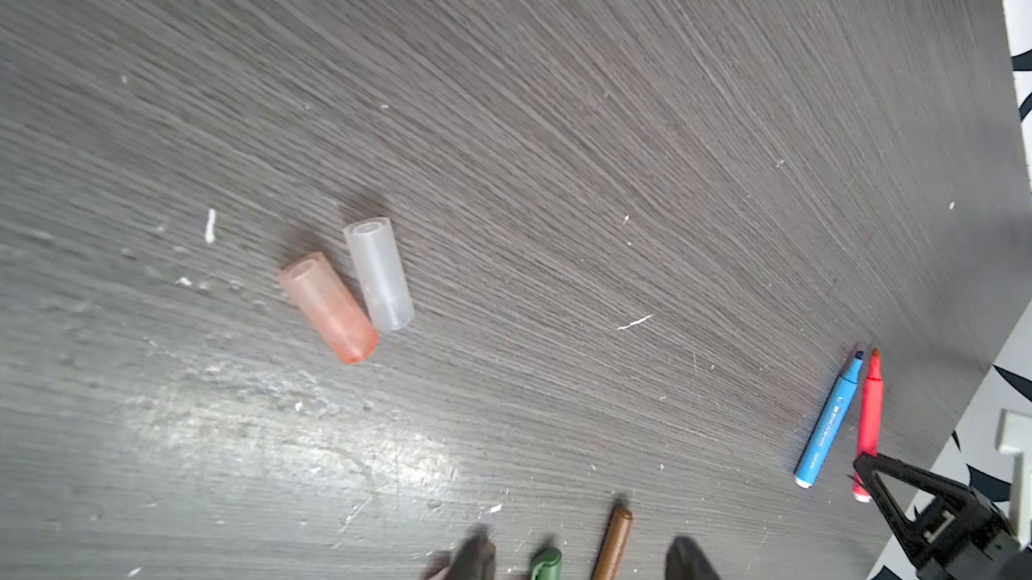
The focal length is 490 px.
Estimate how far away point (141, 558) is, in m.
0.170
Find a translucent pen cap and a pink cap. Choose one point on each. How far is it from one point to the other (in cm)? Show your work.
Translucent pen cap: pixel (370, 233), depth: about 16.5 cm
Pink cap: pixel (311, 283), depth: about 16.0 cm
Offset across the image: about 2.3 cm
Depth offset = 16.5 - 16.0 = 0.5 cm
Total distance = sqrt(offset across the image^2 + depth offset^2) = sqrt(2.3^2 + 0.5^2) = 2.4 cm
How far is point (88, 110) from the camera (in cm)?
12.8
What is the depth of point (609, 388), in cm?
27.2
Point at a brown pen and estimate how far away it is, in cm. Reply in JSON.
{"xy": [619, 530], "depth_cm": 30.6}
